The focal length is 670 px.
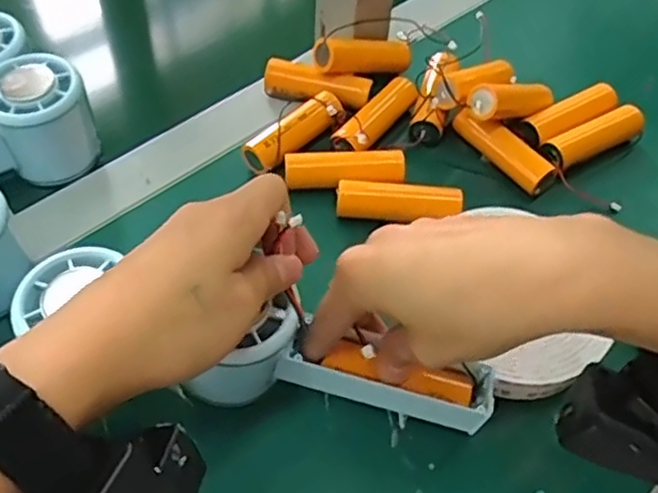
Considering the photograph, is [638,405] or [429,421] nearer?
[638,405]

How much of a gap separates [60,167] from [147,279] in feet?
0.71

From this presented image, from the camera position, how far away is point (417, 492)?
31.1cm

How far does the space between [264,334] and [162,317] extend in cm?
8.0

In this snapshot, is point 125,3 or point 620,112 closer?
point 620,112

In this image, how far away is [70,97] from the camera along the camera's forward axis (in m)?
0.38

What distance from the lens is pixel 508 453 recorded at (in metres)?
0.32

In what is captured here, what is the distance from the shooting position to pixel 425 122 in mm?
428

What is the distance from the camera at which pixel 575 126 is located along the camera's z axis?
1.563 feet

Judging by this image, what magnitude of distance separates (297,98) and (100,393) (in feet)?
0.94

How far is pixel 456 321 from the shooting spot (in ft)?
0.80

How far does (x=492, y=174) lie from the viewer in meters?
0.43

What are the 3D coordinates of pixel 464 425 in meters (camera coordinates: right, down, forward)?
(0.065, 0.085, 0.323)

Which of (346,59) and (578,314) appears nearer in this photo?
(578,314)

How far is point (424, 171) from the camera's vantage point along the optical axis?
440 millimetres

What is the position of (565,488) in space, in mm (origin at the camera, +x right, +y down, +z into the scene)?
(109, 111, 312)

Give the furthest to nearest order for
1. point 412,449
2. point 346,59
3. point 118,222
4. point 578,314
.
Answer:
point 346,59 > point 118,222 > point 412,449 > point 578,314

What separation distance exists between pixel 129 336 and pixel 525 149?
286 millimetres

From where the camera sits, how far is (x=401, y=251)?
25.6 cm

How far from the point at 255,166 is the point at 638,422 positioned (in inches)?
10.14

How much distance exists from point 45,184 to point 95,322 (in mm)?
229

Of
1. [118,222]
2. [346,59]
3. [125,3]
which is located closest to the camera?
[118,222]

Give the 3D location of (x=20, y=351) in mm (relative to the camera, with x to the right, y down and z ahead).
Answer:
(-93, 32, 201)
